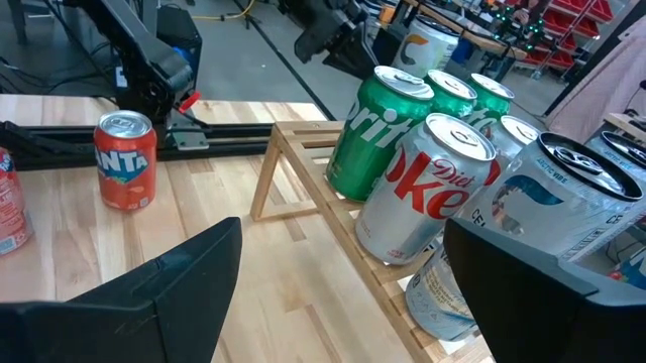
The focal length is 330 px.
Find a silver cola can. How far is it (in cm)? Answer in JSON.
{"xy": [438, 167], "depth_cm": 21.8}
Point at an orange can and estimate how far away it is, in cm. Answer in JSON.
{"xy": [124, 132], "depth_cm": 36.7}
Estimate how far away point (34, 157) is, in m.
0.420
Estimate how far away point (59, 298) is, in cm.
33.0
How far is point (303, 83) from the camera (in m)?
2.764
